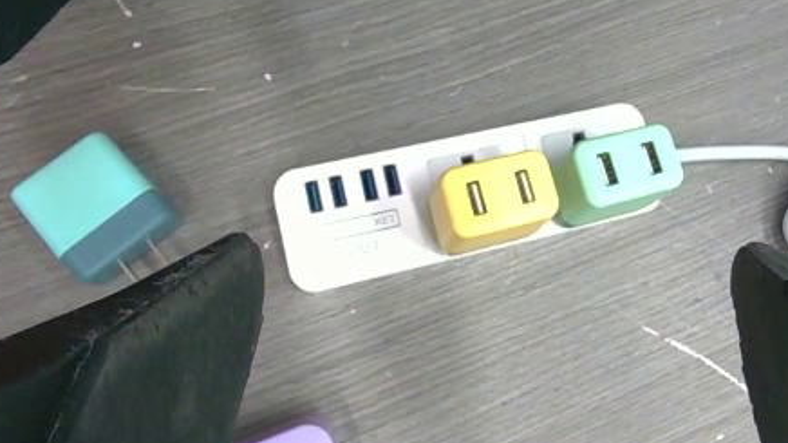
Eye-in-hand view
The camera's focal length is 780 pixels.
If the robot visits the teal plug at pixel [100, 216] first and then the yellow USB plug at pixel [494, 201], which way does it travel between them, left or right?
right
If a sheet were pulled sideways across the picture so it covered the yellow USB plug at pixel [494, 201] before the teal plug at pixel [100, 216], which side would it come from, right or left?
right
